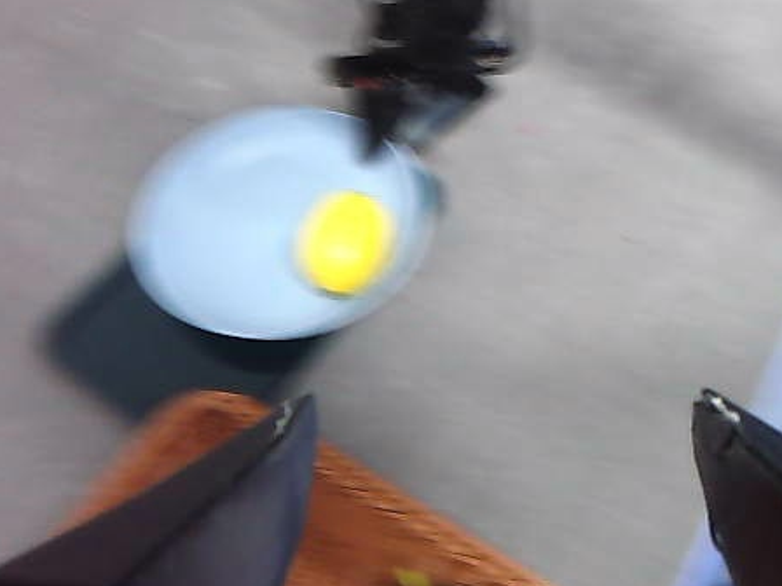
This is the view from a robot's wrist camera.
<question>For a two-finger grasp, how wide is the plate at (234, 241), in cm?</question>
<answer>23.7 cm</answer>
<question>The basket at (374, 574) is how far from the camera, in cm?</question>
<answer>46.0 cm</answer>
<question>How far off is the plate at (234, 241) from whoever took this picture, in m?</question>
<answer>0.592 m</answer>
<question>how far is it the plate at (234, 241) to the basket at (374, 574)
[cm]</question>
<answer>26.8 cm</answer>
